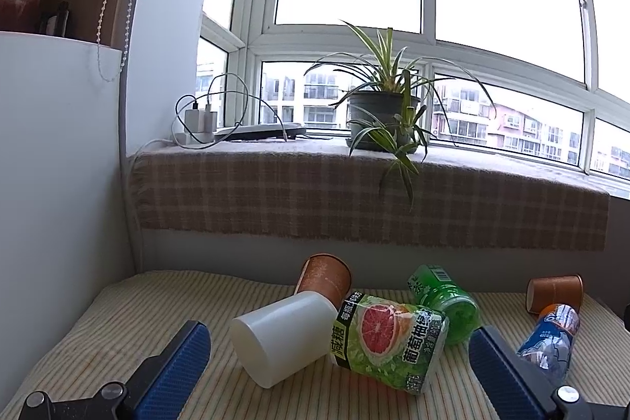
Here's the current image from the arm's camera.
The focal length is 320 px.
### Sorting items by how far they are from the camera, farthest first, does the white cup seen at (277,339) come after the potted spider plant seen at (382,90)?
Yes.

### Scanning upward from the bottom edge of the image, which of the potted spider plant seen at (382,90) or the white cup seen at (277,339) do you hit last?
The potted spider plant.

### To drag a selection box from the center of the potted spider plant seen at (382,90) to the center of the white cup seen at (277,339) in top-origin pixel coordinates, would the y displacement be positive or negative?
Positive.

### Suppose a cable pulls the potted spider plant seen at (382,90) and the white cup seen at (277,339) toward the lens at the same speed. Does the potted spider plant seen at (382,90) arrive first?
No.

